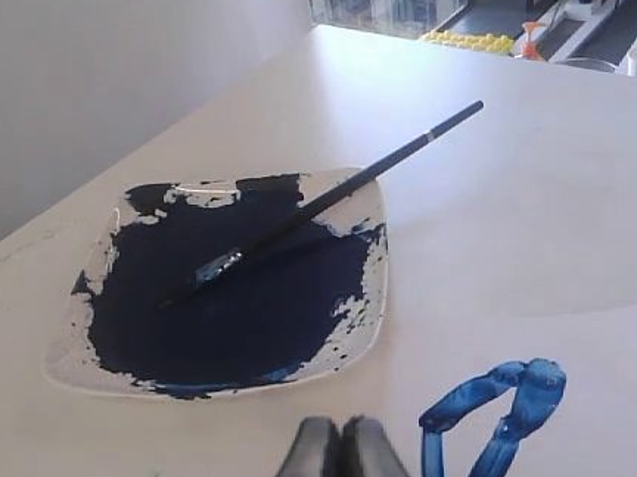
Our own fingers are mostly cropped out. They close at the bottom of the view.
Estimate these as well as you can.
1. In 3D, how far are the fingertips from the paint dish @ (294, 314)? Answer in a sentence.
Measured at the fingertips, my distance to the paint dish @ (294, 314) is 391 millimeters.
